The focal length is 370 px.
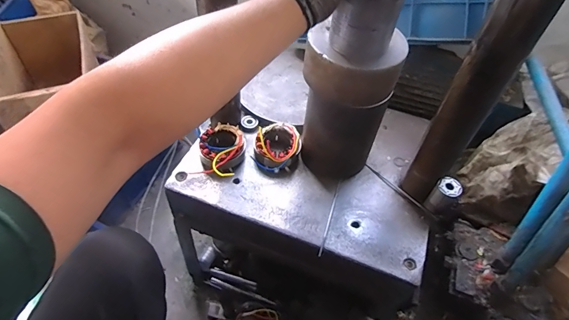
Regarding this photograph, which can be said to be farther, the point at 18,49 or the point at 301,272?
the point at 18,49

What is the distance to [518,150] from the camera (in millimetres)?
766

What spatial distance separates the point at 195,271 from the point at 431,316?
532 mm

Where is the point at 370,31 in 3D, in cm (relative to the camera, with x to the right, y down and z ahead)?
(11.4, -17.1, 48.5)

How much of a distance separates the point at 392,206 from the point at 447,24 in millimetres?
380

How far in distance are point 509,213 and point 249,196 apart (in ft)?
1.79

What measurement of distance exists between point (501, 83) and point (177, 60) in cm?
41.1

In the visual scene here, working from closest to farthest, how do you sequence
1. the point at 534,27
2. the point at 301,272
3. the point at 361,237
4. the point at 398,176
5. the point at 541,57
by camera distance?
the point at 534,27, the point at 361,237, the point at 398,176, the point at 301,272, the point at 541,57

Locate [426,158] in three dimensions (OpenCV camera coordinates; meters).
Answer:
(0.232, -0.003, 0.612)

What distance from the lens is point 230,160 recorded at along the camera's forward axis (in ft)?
2.24

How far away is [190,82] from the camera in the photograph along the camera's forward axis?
1.050 ft

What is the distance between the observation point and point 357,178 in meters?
0.70

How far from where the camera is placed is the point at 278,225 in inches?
24.83

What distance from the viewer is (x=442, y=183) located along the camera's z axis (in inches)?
24.27

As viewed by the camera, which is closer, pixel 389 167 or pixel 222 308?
pixel 389 167

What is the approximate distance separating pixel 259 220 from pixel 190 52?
1.240 feet

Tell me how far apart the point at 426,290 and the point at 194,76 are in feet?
2.18

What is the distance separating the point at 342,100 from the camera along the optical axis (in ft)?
1.76

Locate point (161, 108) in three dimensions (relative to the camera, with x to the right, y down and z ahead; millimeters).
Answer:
(-104, -43, 307)

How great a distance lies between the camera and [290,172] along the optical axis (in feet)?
2.29

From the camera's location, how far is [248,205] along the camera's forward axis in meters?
0.65

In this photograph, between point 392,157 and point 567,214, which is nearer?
point 567,214

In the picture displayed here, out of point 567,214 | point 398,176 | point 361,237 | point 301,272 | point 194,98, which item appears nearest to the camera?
point 194,98
